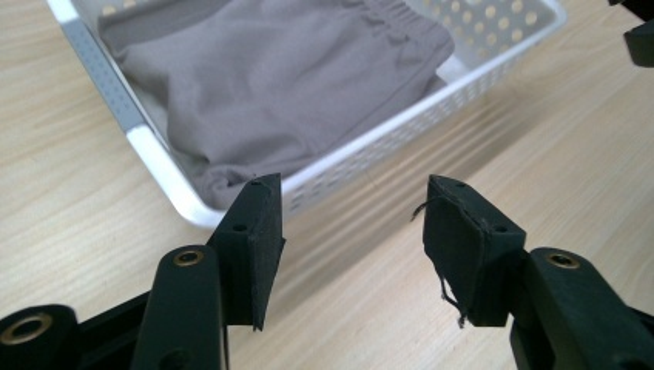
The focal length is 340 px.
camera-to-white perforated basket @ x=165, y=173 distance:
148 millimetres
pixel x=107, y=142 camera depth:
239 millimetres
